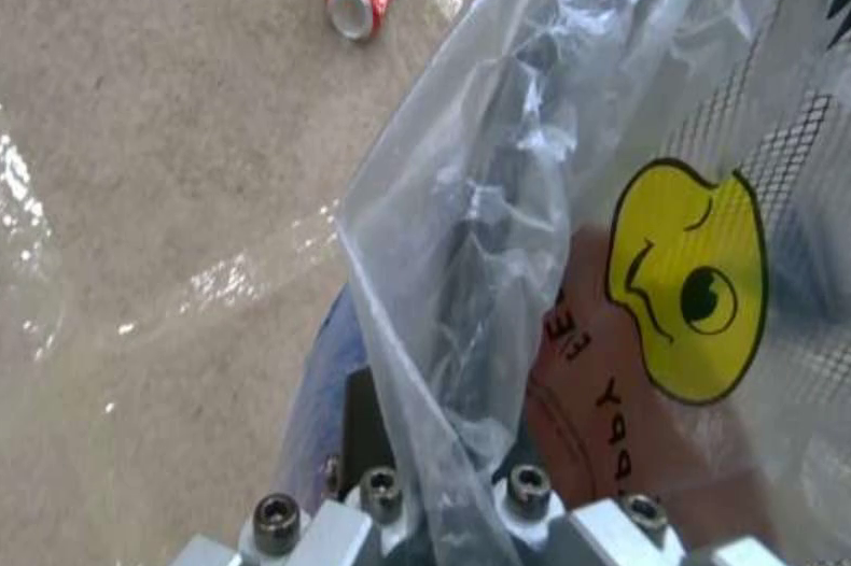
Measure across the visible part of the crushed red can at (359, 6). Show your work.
True size ≈ 7.3 cm
Endpoints: (326, 6), (387, 6)
Size in pixels = 387 - 326 = 61 px
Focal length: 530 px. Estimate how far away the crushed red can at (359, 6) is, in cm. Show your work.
Distance from the camera = focal length * true size / size in pixels = 530 * 7.3 / 61 = 63.4 cm
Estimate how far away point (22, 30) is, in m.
0.503
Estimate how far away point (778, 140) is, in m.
0.153
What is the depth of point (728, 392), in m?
0.189
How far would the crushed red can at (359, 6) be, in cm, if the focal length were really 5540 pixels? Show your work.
Distance from the camera = focal length * true size / size in pixels = 5540 * 7.3 / 61 = 663.0 cm
